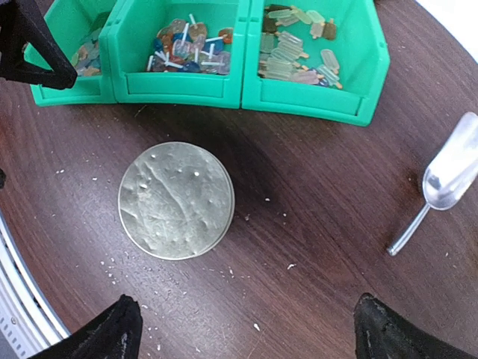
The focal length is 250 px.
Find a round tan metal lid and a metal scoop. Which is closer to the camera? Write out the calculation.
Round tan metal lid: at (176, 194), depth ~ 16.9 cm
Metal scoop: at (452, 172), depth ~ 19.4 cm
Depths: 16.9 < 19.4
Answer: round tan metal lid
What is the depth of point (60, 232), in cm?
22.9
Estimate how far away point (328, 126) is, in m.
0.248
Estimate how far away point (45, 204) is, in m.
0.234
